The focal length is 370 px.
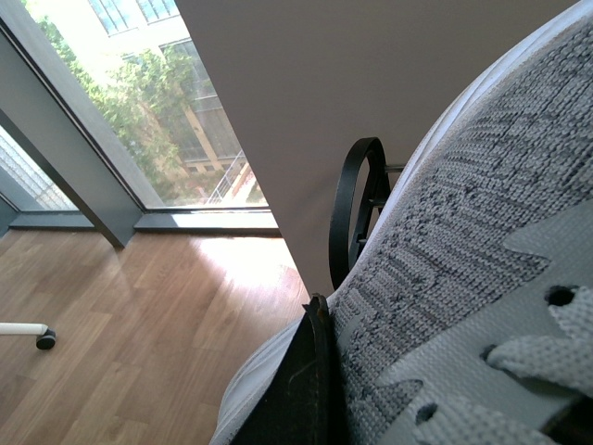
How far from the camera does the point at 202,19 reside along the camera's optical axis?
417 millimetres

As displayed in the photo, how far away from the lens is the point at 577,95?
7.8 centimetres

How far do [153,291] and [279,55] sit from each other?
109.6 centimetres

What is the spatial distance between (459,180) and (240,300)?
1.118 metres

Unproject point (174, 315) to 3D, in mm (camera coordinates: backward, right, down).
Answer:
(-1191, -392, 285)

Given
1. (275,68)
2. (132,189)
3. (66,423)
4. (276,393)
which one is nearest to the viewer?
(276,393)

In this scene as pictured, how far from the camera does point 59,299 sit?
4.673ft

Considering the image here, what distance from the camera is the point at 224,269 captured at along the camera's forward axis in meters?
1.287

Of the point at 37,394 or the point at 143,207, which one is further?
the point at 143,207

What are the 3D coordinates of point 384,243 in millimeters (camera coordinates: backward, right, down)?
(-92, 22, 4)

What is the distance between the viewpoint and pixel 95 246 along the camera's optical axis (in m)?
1.644

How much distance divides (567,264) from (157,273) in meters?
1.442

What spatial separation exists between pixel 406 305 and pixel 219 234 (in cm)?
140.7

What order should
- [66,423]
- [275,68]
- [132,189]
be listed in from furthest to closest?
[132,189]
[66,423]
[275,68]

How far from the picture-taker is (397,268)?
0.083 metres

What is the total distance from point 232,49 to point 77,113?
1.179 m

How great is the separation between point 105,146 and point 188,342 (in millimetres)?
855

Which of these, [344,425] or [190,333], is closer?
[344,425]

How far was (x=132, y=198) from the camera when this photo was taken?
164.2cm

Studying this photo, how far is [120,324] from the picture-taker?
48.48 inches

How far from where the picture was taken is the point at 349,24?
376 mm

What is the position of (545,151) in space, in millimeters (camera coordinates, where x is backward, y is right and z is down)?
(-75, 51, -16)

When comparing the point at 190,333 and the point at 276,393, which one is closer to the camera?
the point at 276,393
